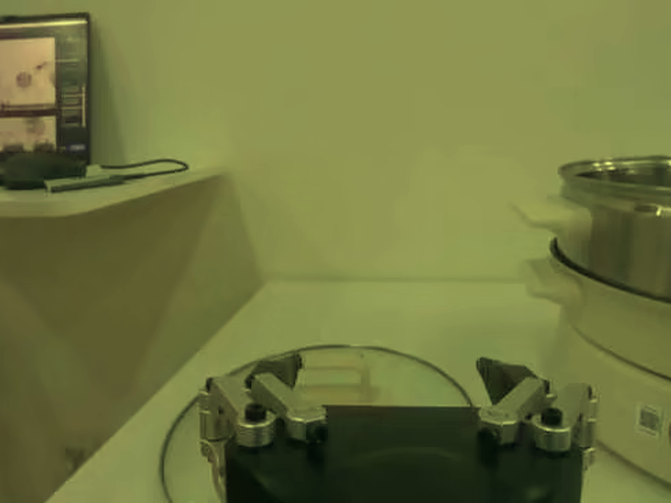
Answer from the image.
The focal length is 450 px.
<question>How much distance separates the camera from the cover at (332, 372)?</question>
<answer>Around 41.7 centimeters.</answer>
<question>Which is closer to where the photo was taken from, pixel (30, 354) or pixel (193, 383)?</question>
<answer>Pixel (193, 383).</answer>
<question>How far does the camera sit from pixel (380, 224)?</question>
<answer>Around 76.7 centimeters.</answer>
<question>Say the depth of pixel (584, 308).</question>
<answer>Around 35.3 centimeters.</answer>
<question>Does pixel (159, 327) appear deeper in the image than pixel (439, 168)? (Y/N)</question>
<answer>Y.</answer>
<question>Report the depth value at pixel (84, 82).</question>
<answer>Around 80.5 centimeters.</answer>
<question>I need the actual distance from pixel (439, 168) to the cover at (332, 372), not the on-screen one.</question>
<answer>Around 42.8 centimeters.</answer>
